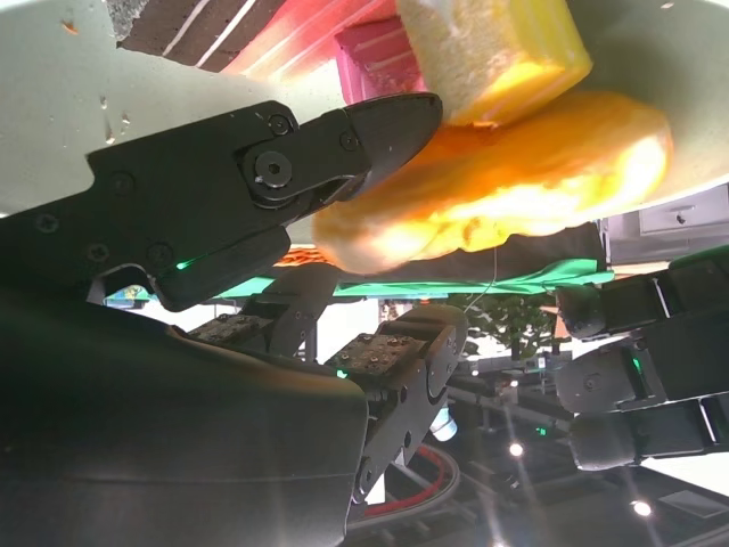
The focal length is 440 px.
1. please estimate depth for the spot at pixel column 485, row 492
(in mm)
~4091 millimetres
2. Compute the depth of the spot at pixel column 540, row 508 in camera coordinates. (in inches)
~145.4 inches
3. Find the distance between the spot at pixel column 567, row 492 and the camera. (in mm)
~3860 millimetres
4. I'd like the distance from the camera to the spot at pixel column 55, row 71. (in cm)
~18.0 centimetres
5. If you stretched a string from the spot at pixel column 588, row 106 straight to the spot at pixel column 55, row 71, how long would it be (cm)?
~20.1 centimetres
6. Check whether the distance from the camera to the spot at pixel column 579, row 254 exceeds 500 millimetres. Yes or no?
yes
